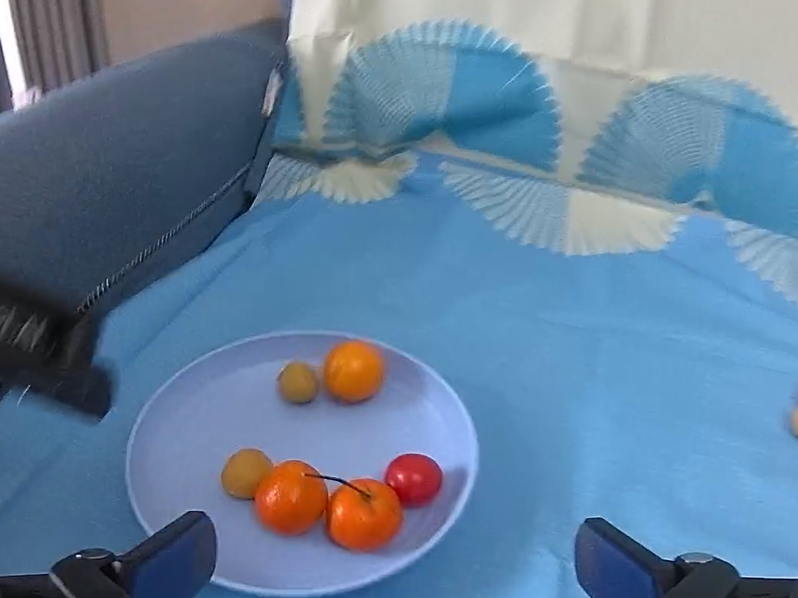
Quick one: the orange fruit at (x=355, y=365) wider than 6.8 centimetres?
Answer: no
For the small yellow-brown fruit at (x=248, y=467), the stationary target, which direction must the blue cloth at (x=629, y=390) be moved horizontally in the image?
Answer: left
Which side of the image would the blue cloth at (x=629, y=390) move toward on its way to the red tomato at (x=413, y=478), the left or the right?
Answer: left
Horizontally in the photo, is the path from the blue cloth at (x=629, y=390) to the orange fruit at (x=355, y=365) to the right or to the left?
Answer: left
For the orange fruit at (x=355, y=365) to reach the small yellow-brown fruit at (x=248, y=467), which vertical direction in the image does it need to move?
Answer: down
